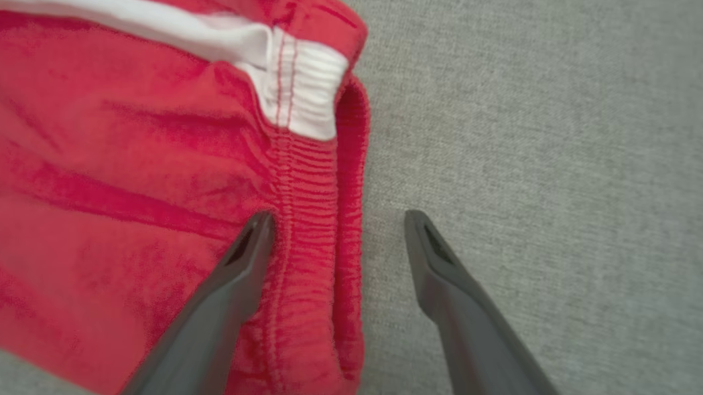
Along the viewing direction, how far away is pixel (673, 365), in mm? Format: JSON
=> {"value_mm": 104}
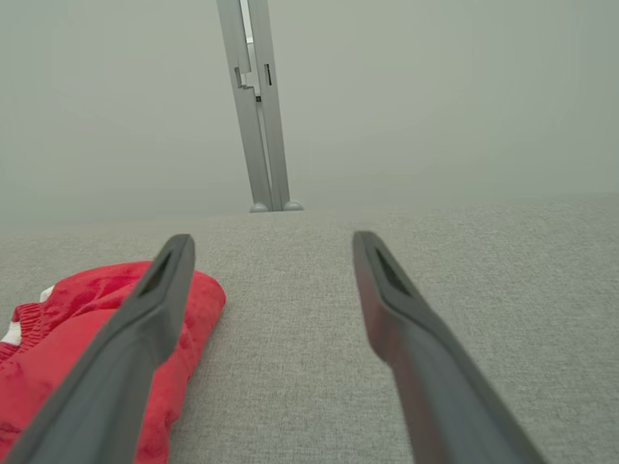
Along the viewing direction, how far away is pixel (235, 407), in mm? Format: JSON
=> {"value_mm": 236}
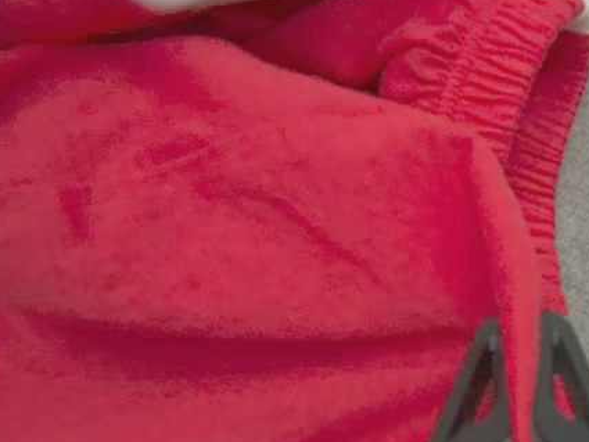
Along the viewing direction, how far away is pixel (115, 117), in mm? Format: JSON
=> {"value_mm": 135}
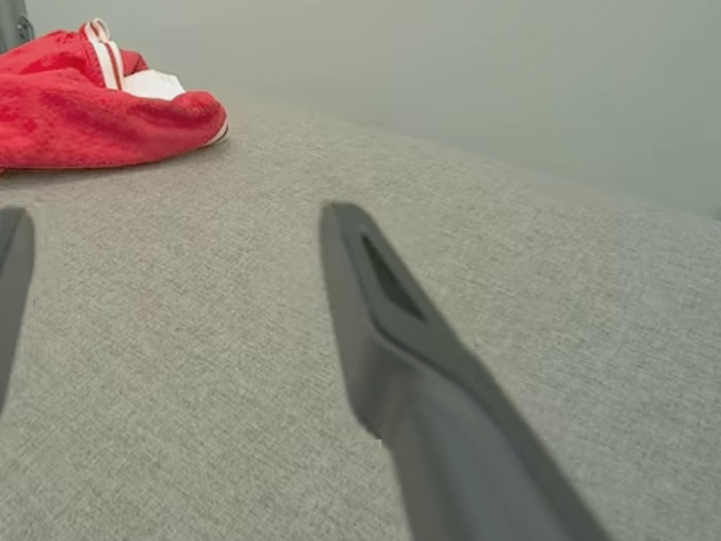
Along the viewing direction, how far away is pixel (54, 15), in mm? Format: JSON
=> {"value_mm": 982}
